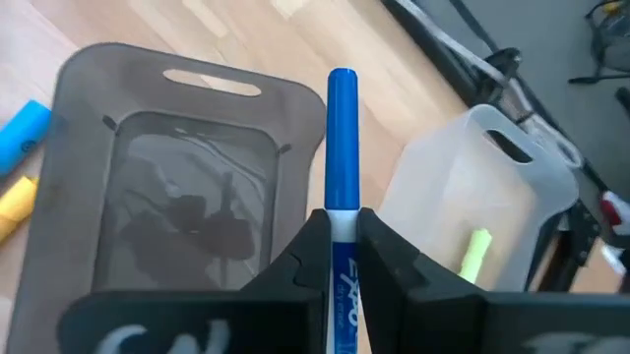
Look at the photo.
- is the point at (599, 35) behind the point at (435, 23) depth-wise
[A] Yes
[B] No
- [A] Yes
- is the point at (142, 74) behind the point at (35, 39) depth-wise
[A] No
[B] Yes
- [A] No
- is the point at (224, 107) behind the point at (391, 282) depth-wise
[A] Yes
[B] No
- [A] Yes
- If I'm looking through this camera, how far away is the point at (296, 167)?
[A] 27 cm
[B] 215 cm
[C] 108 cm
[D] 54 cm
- [A] 27 cm
